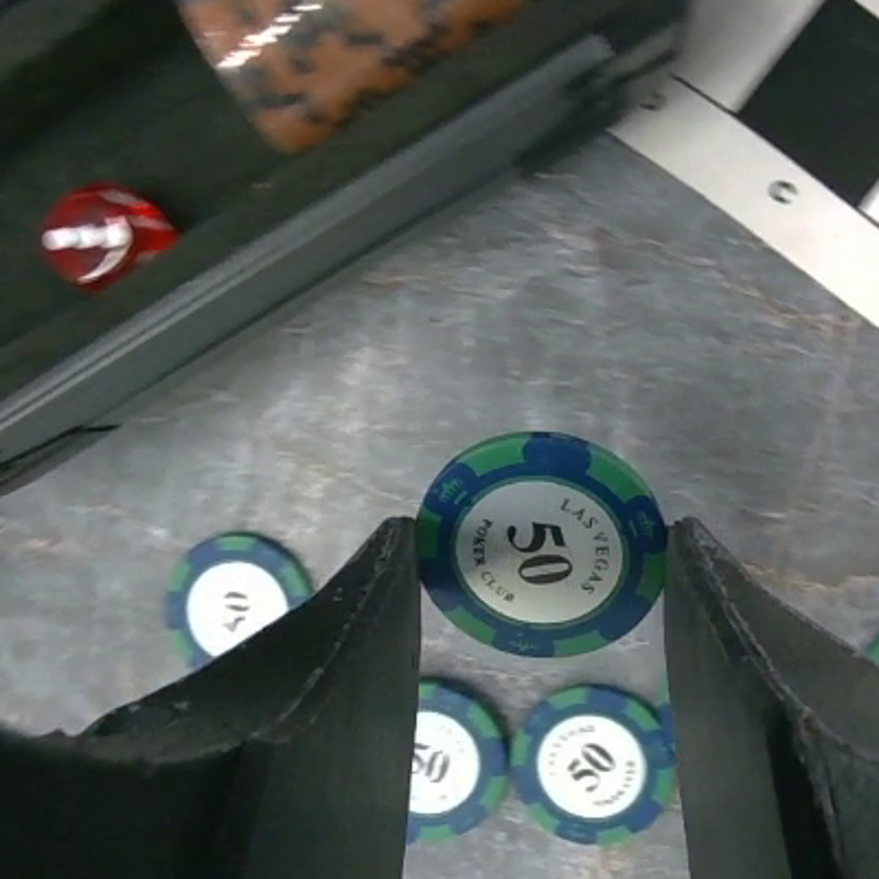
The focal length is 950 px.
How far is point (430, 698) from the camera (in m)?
0.232
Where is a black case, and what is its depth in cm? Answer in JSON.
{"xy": [29, 360], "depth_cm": 18.1}
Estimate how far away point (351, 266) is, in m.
0.207
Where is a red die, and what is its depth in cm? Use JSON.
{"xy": [106, 233], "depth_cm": 18.4}
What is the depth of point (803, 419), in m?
0.222
